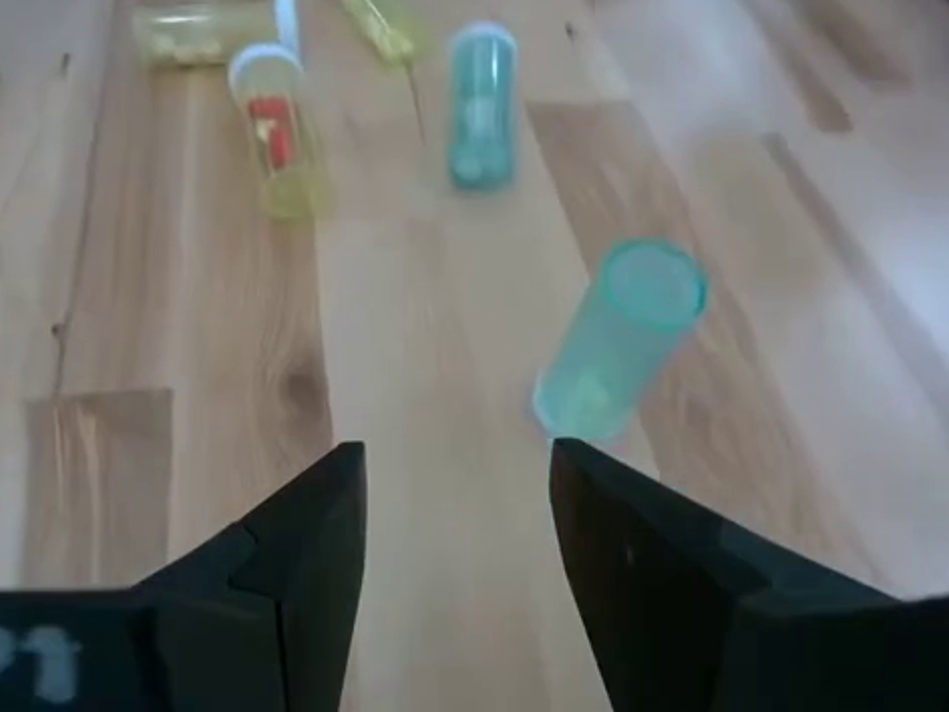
Operator: Which way, left or right in the image, would the white cap seen at 256,51 be shoved if the pale teal bottle seen at 479,141 were pushed straight into it?
Robot: left
Operator: To avoid crossing, the arm entering from the image's right edge should take which object, the pale teal bottle seen at 479,141 or the white cap seen at 256,51?
Robot: the pale teal bottle
